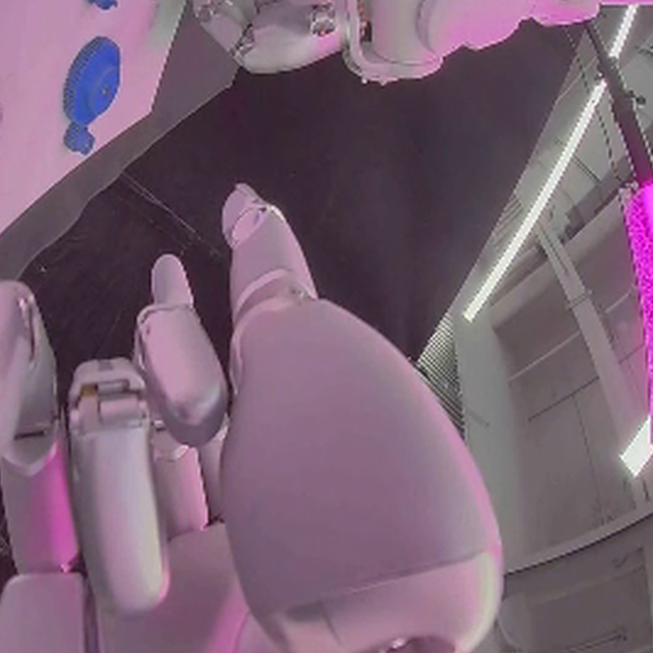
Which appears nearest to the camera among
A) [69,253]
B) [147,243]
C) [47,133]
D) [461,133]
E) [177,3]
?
[47,133]

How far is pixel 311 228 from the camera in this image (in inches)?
42.25

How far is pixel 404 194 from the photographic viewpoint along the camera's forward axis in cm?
112.2

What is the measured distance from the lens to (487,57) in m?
0.98

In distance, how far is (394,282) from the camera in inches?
49.12

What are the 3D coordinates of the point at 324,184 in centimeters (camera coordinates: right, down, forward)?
(-0.1, -36.6, 103.1)

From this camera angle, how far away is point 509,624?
141.5 centimetres

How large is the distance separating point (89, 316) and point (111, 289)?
82mm

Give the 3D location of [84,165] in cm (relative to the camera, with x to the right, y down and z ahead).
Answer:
(-23.9, -13.4, 25.6)

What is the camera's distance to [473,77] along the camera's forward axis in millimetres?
1003

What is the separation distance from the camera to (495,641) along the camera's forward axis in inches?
52.41

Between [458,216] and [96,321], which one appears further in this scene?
[458,216]

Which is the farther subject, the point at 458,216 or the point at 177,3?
the point at 458,216

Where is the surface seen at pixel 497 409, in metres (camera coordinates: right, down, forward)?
(1.239, 0.467, 2.208)

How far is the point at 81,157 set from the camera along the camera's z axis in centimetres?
24.3

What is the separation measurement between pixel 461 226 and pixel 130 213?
1153 mm

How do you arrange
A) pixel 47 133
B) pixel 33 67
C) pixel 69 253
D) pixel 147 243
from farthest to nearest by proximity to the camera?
pixel 147 243
pixel 69 253
pixel 47 133
pixel 33 67

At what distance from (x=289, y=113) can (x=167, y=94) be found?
1.977 ft

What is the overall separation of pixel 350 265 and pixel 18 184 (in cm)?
105.6

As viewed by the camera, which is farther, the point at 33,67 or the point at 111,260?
the point at 111,260

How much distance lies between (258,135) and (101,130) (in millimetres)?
716

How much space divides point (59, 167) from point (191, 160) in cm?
72.3

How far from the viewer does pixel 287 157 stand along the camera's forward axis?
3.156ft
